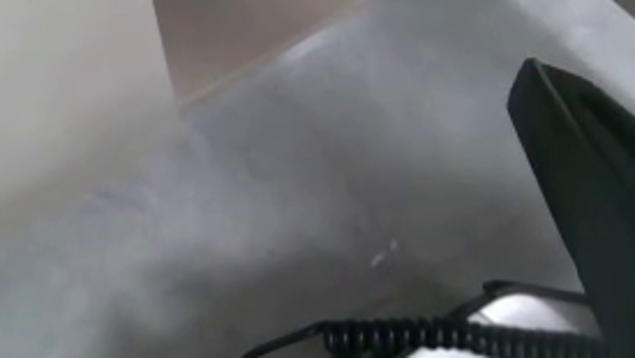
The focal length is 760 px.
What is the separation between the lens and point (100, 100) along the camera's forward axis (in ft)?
1.607

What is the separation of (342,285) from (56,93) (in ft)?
1.317

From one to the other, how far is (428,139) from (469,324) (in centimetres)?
31.5

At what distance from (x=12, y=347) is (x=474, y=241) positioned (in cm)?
46.0

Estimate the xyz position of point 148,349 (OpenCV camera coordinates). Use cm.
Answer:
(-16.2, 16.3, 71.9)

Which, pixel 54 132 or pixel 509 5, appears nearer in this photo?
pixel 54 132

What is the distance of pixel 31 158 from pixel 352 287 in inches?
14.21

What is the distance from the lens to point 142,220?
733 millimetres

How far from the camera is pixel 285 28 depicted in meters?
0.697

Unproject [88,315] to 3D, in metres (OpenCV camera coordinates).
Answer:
(-0.220, 0.132, 0.713)

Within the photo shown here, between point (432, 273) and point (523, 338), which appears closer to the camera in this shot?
point (523, 338)

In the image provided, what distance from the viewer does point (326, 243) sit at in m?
0.763

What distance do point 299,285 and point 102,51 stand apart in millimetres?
389

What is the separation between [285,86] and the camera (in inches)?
30.68

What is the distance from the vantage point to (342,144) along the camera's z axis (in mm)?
780

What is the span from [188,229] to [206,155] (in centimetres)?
7.6

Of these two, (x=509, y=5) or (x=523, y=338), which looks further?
(x=509, y=5)

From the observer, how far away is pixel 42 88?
16.25 inches

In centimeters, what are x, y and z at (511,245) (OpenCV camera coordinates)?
(18.5, 6.4, 79.4)

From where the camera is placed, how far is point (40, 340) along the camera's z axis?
2.298 feet

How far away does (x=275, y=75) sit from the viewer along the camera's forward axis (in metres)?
0.783
